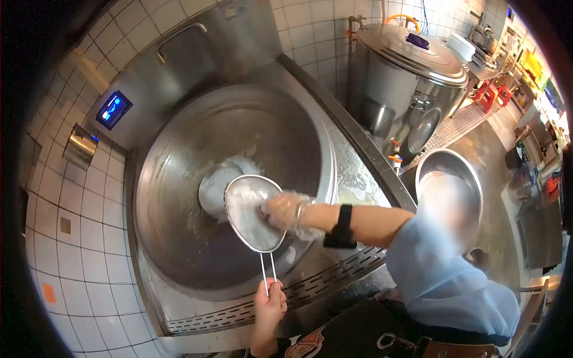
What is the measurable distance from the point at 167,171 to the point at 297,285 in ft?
2.613

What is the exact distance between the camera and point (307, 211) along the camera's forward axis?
32.8cm

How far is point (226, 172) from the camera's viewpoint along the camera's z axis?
2.577 ft

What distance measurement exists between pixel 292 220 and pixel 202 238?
55.3 cm

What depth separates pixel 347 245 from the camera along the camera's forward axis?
348 millimetres

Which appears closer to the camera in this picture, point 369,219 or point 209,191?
point 369,219

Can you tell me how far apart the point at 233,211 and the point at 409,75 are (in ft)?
2.878

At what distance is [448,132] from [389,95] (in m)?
1.134

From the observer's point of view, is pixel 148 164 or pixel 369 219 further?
pixel 148 164

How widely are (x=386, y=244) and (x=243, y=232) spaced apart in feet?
0.929

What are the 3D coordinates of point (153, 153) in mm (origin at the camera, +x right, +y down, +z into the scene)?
(-710, -171, 691)

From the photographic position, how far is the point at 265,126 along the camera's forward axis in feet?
2.516

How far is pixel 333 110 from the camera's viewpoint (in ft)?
2.027

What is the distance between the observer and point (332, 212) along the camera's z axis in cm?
31.5

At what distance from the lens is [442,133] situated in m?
1.269

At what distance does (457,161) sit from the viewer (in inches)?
37.89

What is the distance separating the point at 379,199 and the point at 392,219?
0.855 feet

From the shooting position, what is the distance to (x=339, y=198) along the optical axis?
0.535m

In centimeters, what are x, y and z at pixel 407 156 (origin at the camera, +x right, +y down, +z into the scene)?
(77.7, -22.1, 110.3)

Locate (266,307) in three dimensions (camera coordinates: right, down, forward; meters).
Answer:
(-0.056, 0.223, 0.288)
